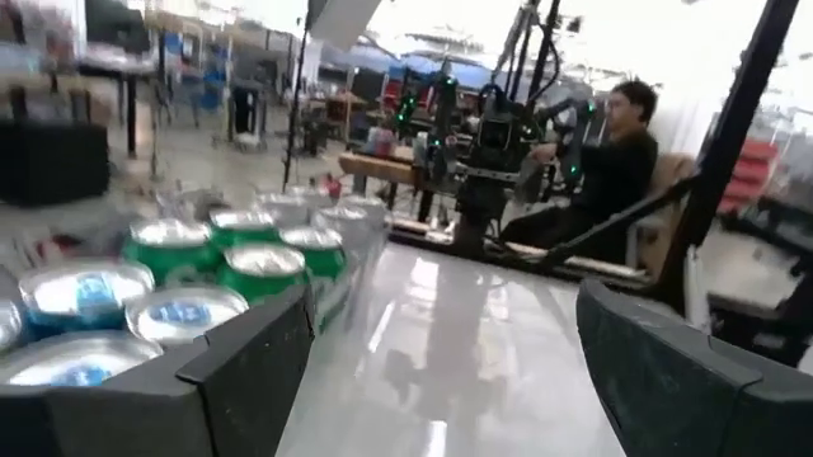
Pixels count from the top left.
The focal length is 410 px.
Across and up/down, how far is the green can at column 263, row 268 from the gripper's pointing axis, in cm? 11.1 cm to the left and 6.4 cm down
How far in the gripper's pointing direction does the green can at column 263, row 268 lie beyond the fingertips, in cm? About 15.9 cm
